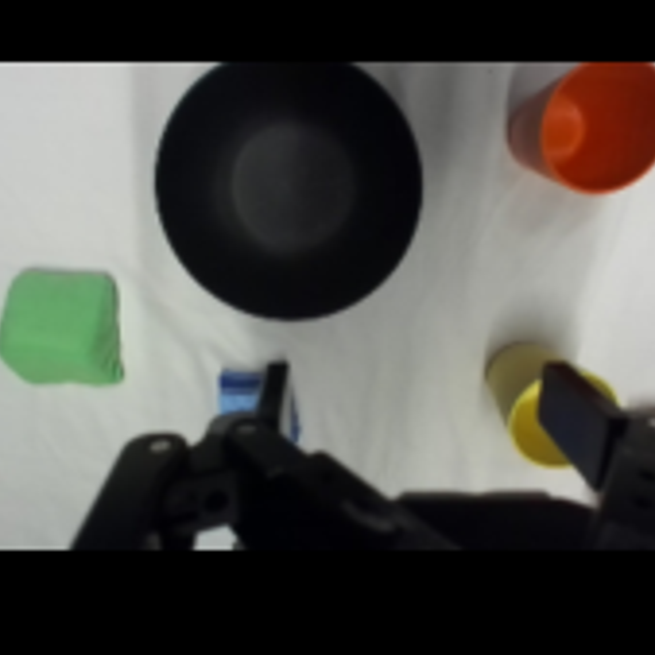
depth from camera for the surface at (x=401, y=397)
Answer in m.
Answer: Maybe 0.421m.
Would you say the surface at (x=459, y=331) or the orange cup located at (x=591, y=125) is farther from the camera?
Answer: That's the surface at (x=459, y=331).
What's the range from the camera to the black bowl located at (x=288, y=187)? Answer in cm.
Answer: That's 36.0cm.
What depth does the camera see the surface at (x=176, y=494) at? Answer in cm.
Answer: About 9.7cm from the camera.
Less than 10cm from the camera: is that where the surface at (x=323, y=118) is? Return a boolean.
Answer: false
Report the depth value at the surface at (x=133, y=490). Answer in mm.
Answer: I'd estimate 89mm.
